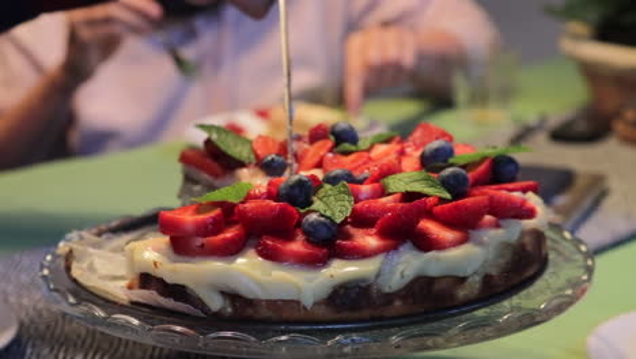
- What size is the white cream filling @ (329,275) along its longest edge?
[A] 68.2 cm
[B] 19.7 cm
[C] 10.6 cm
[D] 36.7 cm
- [B]
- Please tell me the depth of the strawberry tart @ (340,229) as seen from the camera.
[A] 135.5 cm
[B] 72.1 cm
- [B]
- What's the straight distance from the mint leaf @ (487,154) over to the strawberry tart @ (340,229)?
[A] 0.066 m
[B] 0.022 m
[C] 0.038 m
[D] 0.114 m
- [D]
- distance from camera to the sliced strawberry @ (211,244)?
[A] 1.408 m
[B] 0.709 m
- [B]
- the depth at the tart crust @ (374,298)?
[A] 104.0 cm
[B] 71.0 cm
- [B]
